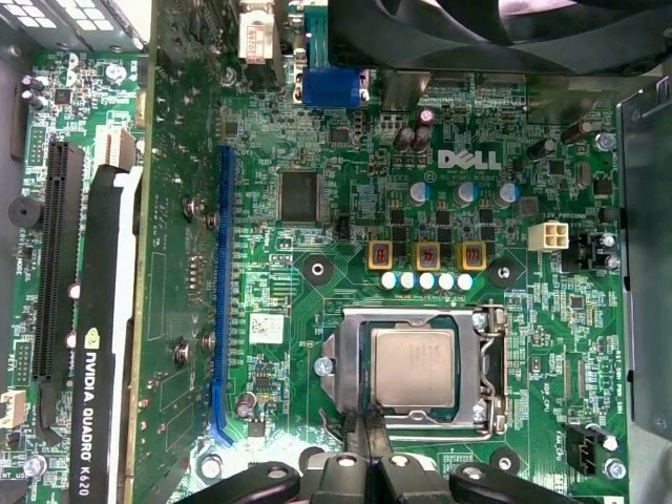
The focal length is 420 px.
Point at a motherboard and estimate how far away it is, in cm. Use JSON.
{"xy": [347, 254], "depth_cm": 16.8}
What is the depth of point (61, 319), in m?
0.154
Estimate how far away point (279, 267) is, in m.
0.167
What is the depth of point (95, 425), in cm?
9.2
